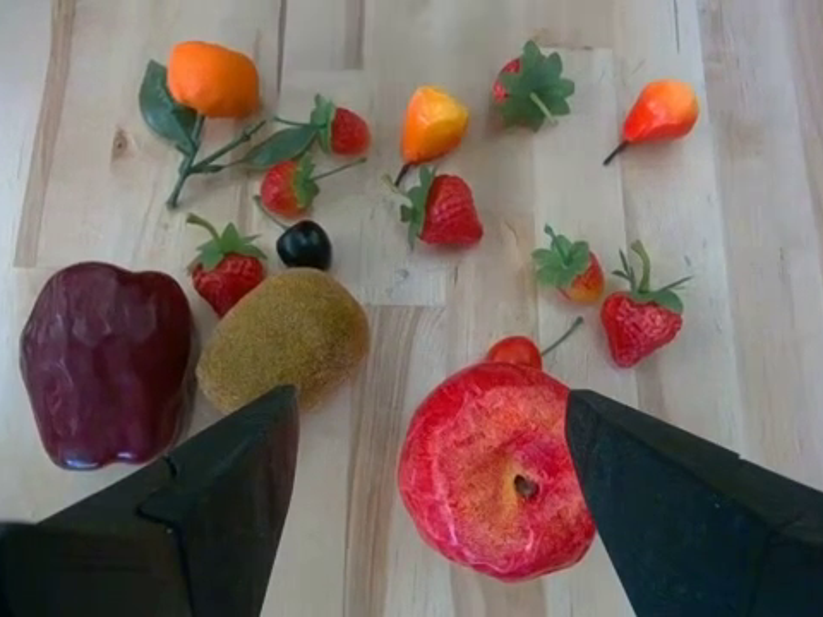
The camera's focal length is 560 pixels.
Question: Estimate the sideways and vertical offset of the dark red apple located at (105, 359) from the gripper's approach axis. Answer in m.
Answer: Go 0.115 m left and 0.031 m down.

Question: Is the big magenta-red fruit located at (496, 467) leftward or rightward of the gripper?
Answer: That's right.

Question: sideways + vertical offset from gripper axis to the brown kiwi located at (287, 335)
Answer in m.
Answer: Move the gripper 0.047 m left and 0.025 m down.

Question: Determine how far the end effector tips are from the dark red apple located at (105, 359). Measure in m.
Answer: roughly 0.151 m

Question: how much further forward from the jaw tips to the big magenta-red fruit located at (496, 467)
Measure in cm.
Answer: Estimated 6.0 cm.

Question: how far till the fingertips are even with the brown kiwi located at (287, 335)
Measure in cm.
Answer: Around 10.0 cm to go.

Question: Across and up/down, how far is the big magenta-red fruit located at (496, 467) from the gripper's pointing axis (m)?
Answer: Shift 0.027 m right and 0.055 m down.

